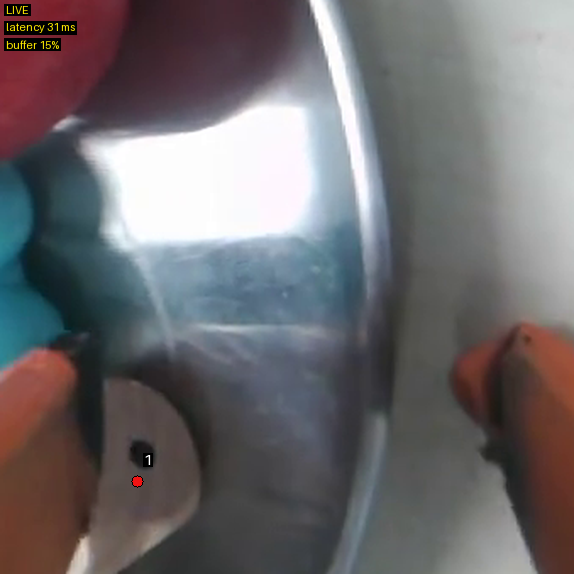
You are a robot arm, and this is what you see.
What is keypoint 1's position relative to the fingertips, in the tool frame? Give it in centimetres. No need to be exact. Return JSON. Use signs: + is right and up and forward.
{"right_cm": -3, "up_cm": -2, "forward_cm": 0}
